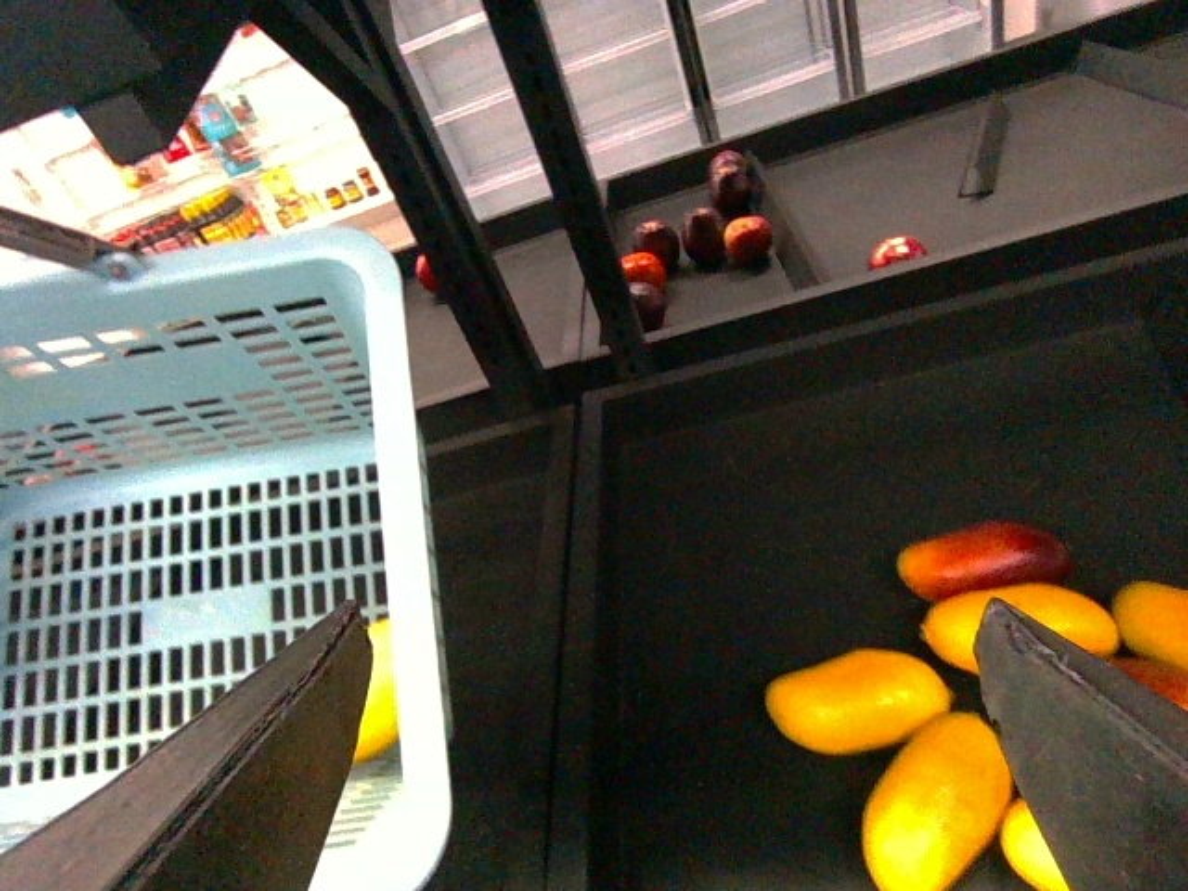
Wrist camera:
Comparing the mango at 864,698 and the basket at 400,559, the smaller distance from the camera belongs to the basket.
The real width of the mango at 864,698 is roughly 0.063 metres.
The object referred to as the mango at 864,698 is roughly 0.112 metres long.
